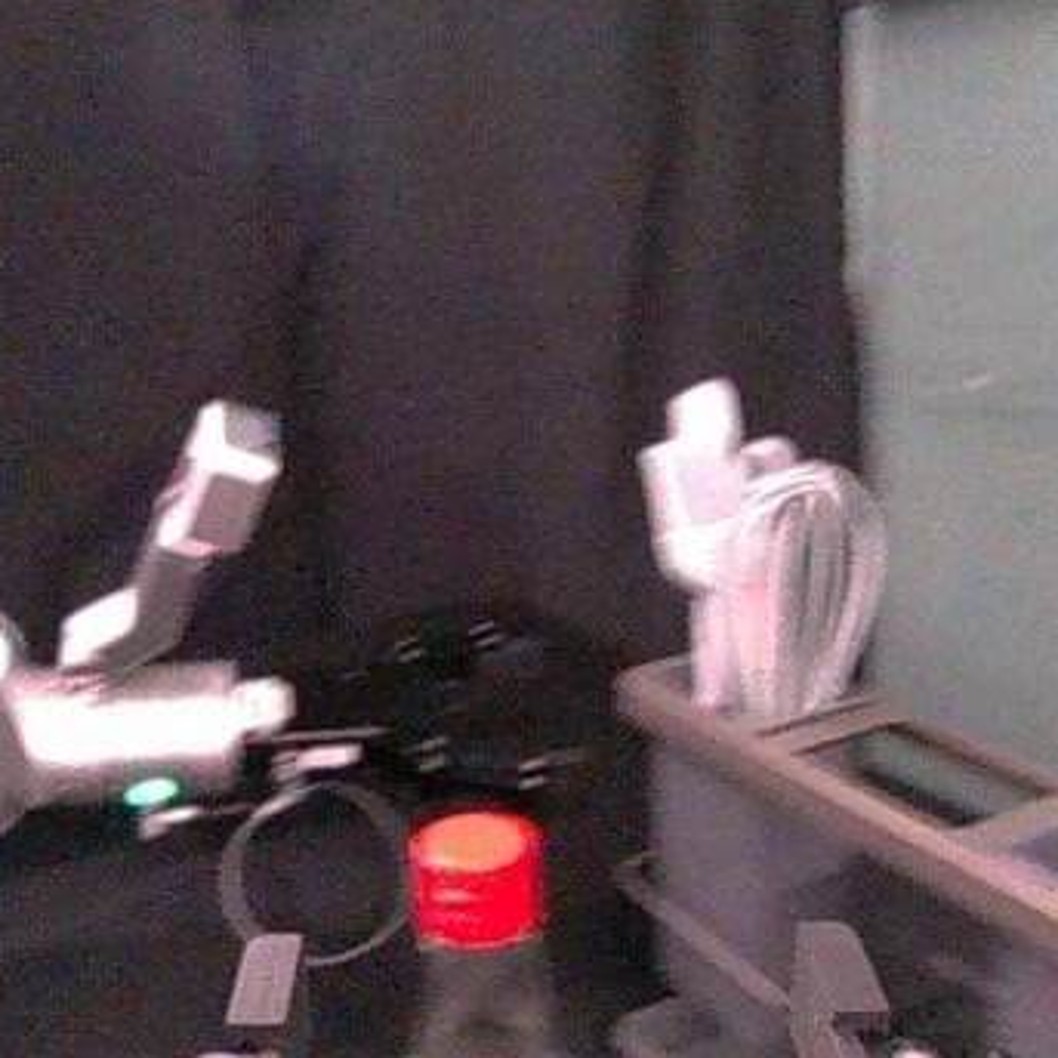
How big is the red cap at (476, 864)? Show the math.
Physical size ≈ 3.3 cm
Edges: (476, 812), (476, 945)
Apparent size = 945 − 812 = 133 px
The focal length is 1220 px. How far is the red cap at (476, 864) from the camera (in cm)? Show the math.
Distance = focal length × physical size / apparent size = 1220 × 3.3 / 133 = 30.3 cm
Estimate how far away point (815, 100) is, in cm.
99.5
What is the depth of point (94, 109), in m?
0.822
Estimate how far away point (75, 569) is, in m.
0.903
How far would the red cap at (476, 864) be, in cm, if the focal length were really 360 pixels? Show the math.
Distance = focal length × physical size / apparent size = 360 × 3.3 / 133 = 8.9 cm
